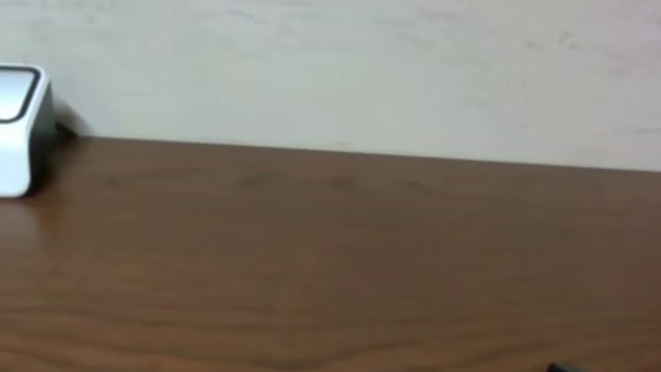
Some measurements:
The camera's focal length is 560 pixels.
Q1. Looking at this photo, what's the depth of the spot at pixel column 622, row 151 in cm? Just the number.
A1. 64.5

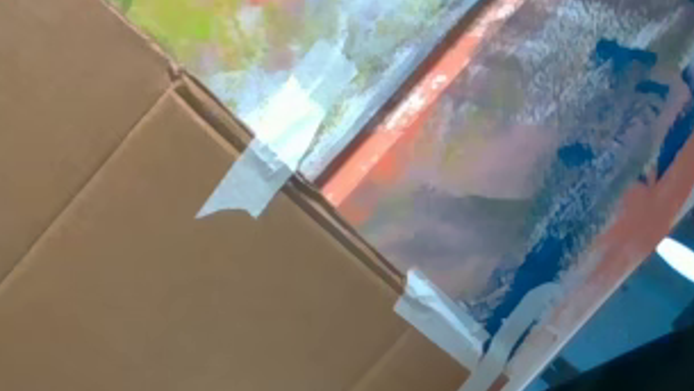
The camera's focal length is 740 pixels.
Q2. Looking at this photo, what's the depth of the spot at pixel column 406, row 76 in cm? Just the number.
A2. 61.6

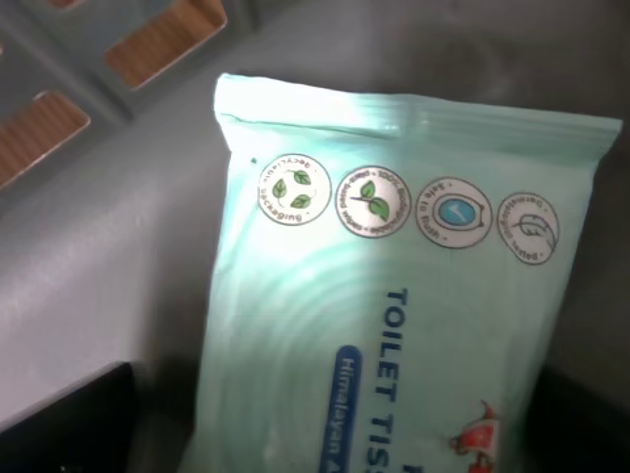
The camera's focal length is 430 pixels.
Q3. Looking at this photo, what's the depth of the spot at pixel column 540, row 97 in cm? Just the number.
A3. 10.8

